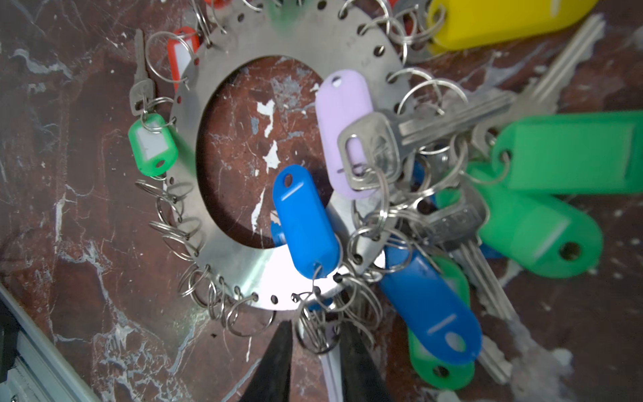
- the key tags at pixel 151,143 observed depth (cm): 12.9
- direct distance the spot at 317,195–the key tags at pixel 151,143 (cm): 10.3
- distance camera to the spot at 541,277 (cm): 7.9
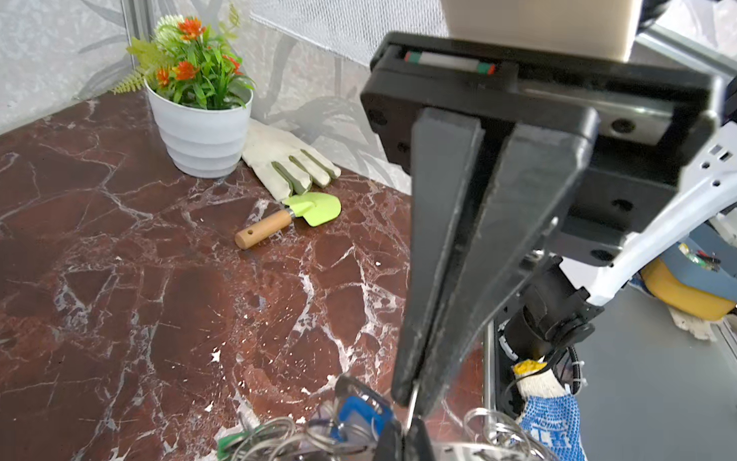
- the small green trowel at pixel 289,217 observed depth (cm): 51.6
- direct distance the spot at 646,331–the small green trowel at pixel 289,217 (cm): 65.5
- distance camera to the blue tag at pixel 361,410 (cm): 11.2
